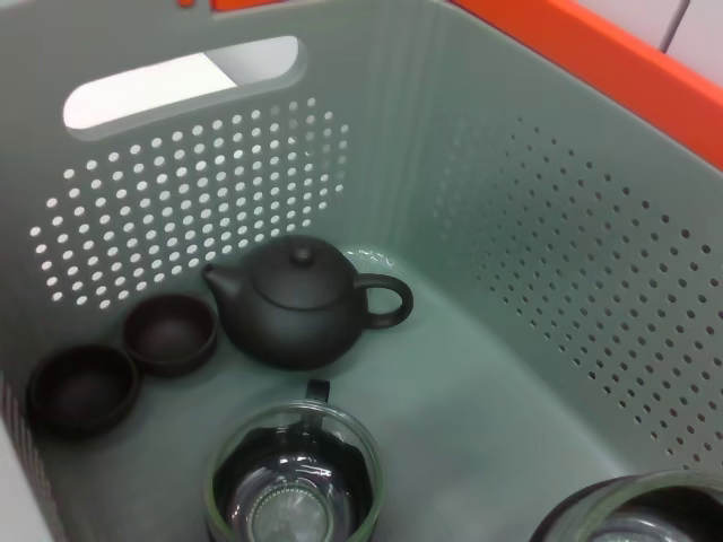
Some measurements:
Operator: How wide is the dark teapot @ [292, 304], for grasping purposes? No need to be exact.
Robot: 0.08 metres
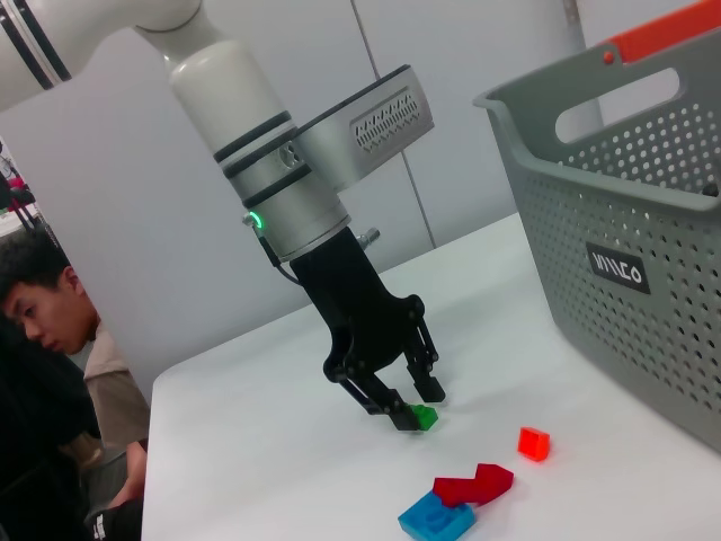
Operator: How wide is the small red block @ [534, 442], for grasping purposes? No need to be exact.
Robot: 0.02 metres
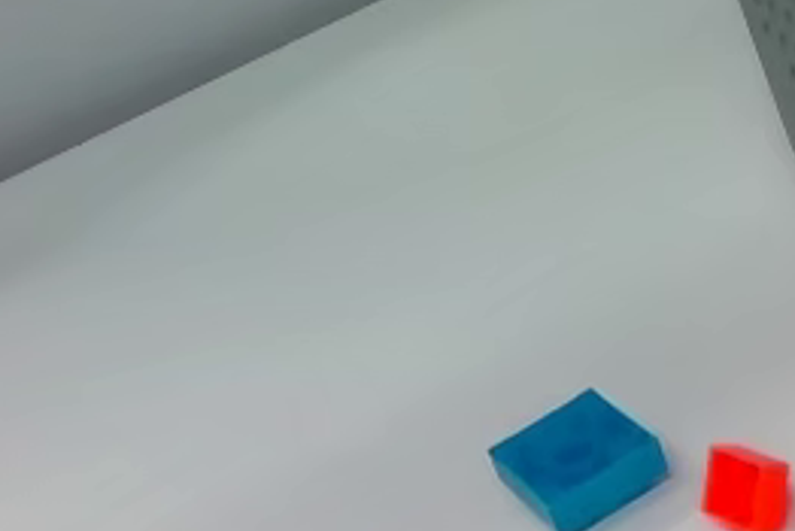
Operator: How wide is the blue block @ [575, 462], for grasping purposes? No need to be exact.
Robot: 0.03 metres
